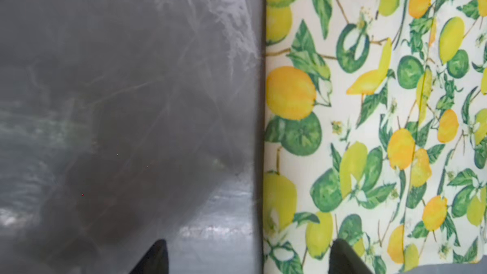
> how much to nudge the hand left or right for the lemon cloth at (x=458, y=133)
right 132 mm
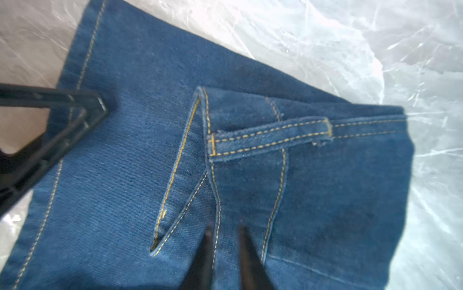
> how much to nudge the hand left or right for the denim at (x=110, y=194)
left 87 mm
